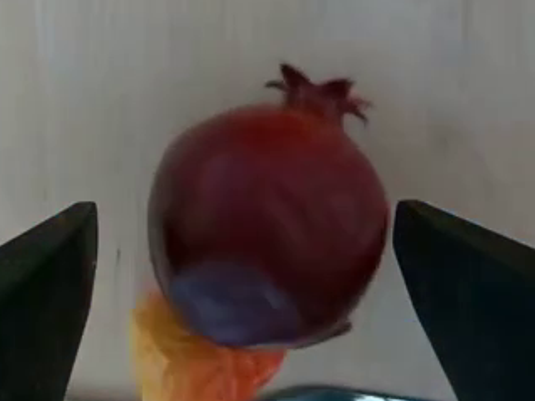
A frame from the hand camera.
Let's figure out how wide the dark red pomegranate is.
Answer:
It's about 1.7 inches across.
